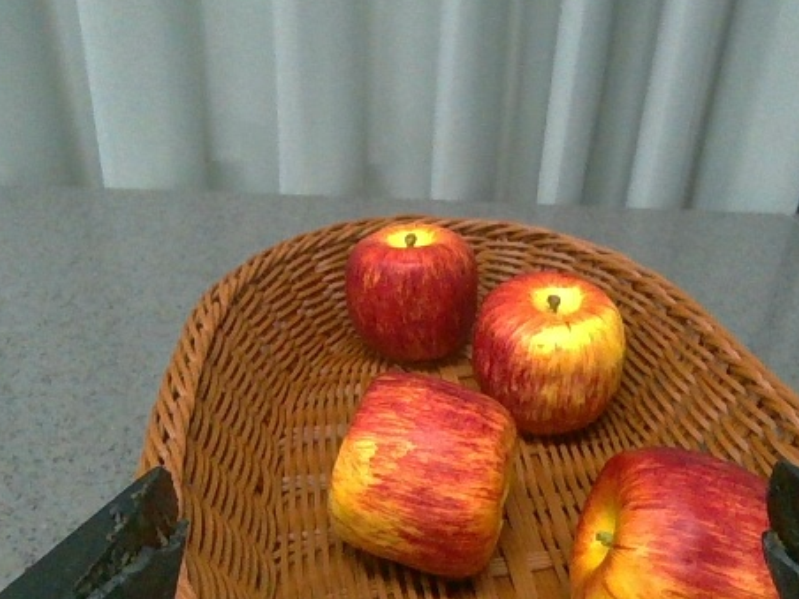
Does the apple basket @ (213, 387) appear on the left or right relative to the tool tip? left
